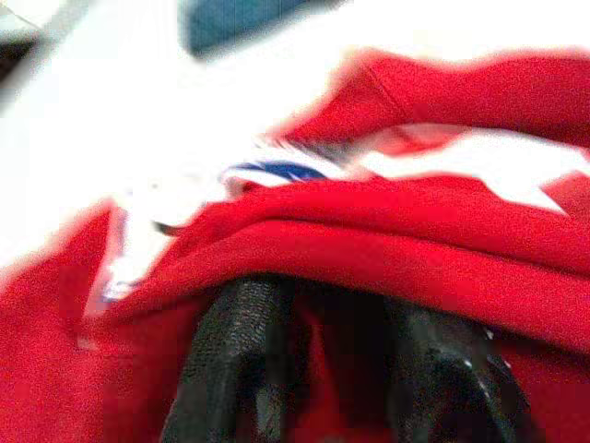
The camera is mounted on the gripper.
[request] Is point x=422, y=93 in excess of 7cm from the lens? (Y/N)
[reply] Y
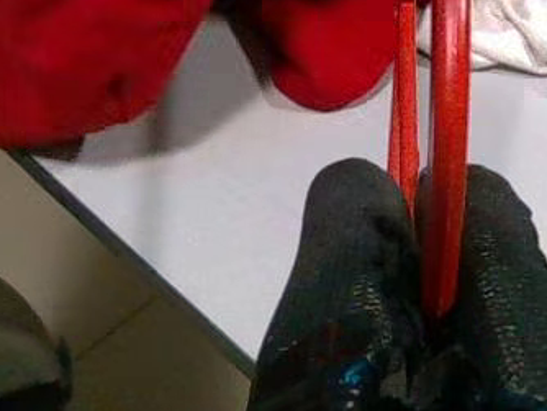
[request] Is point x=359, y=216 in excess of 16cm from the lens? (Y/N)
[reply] N
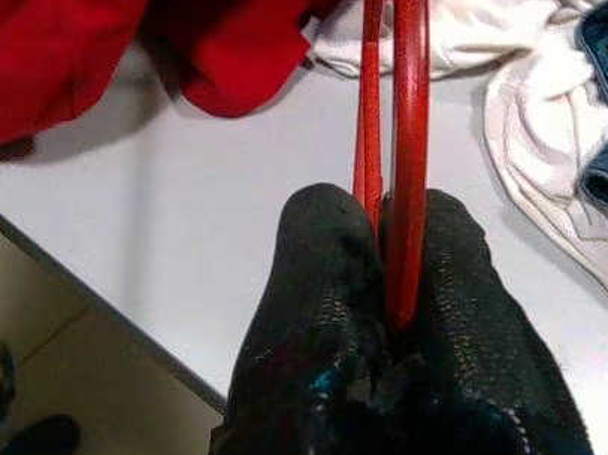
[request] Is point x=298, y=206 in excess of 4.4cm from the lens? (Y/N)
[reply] Y
